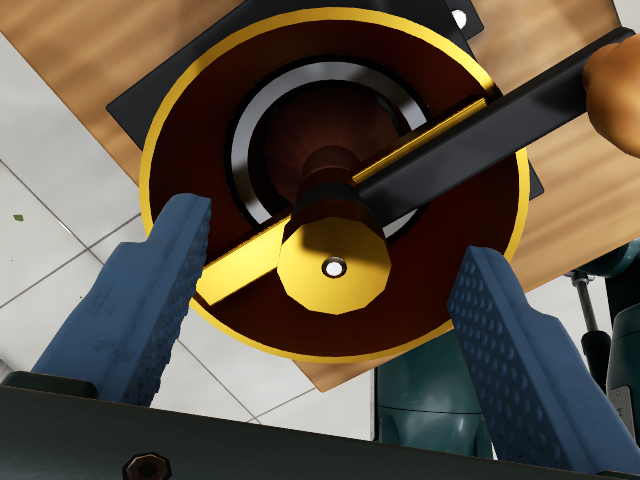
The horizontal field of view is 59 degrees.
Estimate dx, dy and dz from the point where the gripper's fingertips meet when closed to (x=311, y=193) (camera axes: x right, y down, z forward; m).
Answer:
(-0.006, -0.017, 0.009)

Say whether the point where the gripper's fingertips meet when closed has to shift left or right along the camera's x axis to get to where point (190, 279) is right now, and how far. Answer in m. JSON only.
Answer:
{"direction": "left", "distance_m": 0.033}

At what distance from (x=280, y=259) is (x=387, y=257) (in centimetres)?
2.8

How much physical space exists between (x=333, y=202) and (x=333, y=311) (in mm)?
30

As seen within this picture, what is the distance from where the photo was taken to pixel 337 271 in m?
0.15

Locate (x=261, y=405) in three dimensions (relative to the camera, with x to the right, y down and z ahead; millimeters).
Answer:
(-151, 427, 1459)

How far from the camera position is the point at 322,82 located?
0.698 feet

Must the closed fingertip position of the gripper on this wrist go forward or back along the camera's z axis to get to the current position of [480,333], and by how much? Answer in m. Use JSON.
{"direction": "back", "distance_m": 0.021}

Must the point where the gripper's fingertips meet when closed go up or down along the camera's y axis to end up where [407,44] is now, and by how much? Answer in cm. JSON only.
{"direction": "up", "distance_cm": 5.9}

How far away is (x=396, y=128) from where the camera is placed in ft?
0.72

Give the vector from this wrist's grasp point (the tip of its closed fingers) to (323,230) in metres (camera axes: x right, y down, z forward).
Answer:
(-0.003, -0.006, -0.010)

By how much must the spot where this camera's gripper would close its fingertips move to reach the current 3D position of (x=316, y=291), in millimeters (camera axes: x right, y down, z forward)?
(-5, 10, -1)

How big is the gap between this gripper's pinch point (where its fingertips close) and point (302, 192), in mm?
28

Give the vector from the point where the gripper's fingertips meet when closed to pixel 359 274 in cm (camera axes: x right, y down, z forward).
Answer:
(0.6, 0.5, -0.4)

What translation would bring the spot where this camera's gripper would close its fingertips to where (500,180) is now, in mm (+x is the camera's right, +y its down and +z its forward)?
(53, -22, 26)

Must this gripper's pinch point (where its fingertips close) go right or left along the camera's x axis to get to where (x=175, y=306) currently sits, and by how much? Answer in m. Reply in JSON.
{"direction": "left", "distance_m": 0.032}

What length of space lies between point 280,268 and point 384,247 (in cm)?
2.8

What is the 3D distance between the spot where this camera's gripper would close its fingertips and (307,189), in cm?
2.7

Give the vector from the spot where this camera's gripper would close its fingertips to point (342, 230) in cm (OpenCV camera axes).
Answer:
(0.2, -0.6, -1.0)

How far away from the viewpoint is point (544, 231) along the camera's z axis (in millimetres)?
332
